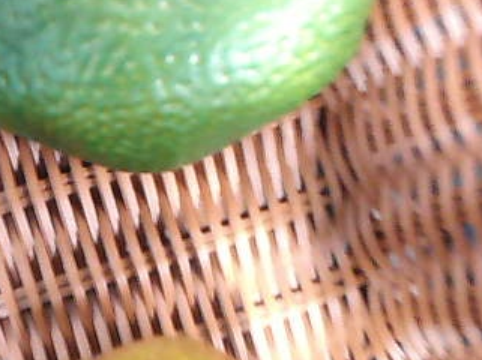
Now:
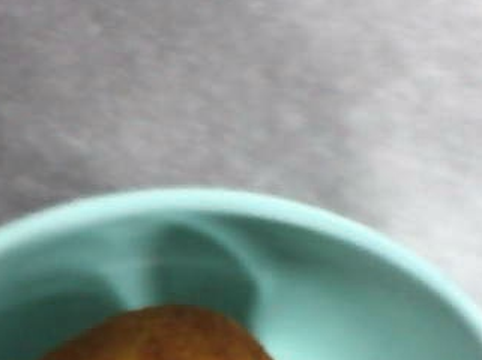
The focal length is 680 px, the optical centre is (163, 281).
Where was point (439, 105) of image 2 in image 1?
out of view
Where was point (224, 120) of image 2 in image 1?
out of view
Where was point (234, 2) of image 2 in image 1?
out of view
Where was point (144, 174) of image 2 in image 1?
out of view
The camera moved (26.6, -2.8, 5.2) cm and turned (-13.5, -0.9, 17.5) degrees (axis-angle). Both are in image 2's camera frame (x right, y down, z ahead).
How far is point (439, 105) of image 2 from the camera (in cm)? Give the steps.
In image 1: out of view, so can't triangulate
Depth: about 15.2 cm
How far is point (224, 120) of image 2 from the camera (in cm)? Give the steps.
In image 1: out of view, so can't triangulate
Depth: about 14.8 cm
